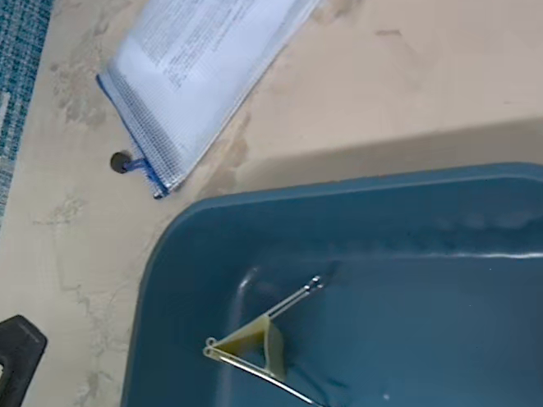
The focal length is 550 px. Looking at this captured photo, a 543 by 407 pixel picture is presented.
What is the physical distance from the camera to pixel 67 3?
0.63 metres

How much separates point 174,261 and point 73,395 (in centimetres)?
20.0

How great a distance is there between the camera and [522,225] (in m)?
0.22

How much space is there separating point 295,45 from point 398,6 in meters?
0.08

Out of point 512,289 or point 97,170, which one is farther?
point 97,170

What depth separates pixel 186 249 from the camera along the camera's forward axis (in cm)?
31.1

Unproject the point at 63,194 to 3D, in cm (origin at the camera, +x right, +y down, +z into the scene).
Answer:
(-18.8, -0.6, 52.9)

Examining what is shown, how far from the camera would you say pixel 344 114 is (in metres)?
0.33

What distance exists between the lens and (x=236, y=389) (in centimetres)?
32.1

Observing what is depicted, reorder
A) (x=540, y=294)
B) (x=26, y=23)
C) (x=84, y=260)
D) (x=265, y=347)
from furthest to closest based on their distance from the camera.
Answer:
1. (x=26, y=23)
2. (x=84, y=260)
3. (x=265, y=347)
4. (x=540, y=294)

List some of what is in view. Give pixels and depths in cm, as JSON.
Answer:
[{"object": "yellow binder clip", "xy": [263, 345], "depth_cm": 29.6}]

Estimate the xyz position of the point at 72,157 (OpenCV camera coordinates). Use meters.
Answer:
(-0.181, -0.037, 0.536)

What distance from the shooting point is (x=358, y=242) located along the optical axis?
291mm

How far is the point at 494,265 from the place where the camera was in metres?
0.24

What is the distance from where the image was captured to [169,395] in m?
0.30

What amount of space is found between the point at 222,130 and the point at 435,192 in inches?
8.45

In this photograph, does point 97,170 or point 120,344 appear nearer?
point 120,344

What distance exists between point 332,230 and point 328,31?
0.443ft
